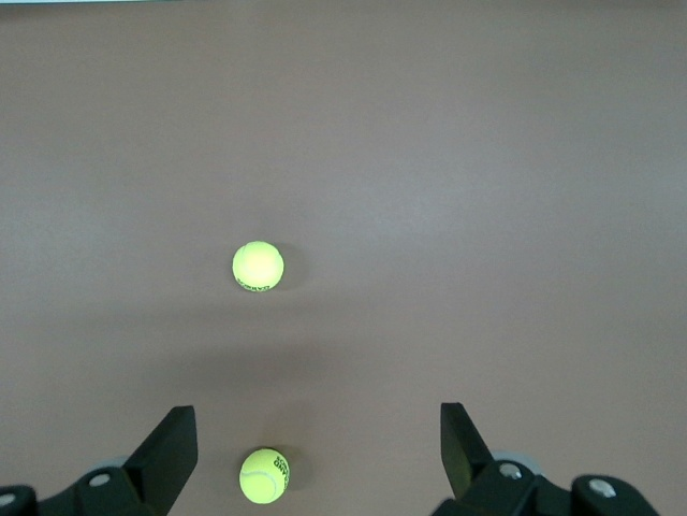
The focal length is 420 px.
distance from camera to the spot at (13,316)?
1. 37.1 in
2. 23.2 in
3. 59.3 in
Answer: 2.
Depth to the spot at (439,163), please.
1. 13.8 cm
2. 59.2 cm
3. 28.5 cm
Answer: 2.
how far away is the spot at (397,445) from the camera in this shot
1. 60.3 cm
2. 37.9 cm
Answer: 1.
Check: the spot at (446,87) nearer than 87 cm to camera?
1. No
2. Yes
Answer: 2.
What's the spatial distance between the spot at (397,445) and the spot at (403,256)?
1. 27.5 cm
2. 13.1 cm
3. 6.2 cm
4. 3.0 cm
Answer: 1.
